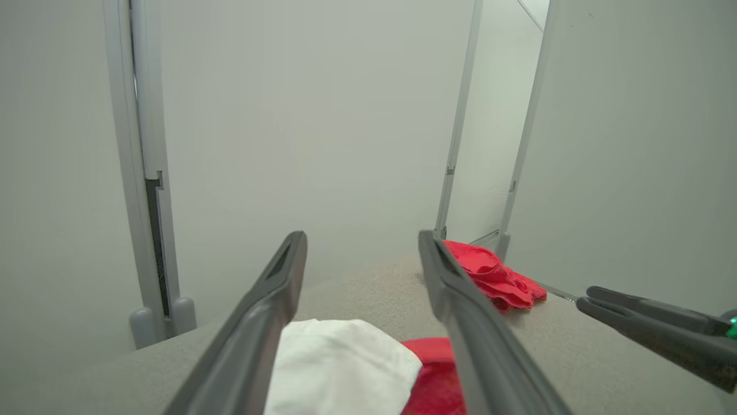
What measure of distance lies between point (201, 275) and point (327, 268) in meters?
0.352

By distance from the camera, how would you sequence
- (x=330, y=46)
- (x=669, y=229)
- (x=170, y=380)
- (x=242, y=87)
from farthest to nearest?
(x=669, y=229)
(x=330, y=46)
(x=242, y=87)
(x=170, y=380)

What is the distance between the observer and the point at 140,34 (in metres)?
0.427

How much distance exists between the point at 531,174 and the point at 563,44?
0.456 meters

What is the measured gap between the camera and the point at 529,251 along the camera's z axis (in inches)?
44.72

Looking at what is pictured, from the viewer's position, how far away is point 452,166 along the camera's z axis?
1181 mm

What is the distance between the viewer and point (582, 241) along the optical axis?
100.8 centimetres

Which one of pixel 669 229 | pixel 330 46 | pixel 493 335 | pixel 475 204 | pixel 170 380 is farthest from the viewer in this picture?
pixel 475 204

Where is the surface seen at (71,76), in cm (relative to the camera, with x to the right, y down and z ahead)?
(-43.3, -21.0, 38.6)

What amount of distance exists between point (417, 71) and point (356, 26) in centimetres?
26.9

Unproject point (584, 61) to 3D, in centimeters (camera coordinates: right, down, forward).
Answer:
(72.1, -53.1, 91.6)

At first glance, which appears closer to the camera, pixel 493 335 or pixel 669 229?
pixel 493 335

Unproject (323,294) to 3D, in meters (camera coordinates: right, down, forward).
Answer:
(-0.067, 0.112, 0.425)

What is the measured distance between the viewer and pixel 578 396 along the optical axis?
27.8cm

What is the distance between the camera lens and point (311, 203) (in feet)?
2.468

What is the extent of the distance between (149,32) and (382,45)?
1.758 feet

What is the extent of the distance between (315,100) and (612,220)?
1036 mm

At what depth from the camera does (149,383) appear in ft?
0.805

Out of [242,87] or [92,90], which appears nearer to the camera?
[92,90]

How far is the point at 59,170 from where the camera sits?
0.405 m

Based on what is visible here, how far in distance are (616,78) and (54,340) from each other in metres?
1.546

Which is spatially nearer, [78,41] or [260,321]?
[260,321]

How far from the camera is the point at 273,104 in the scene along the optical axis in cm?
60.6
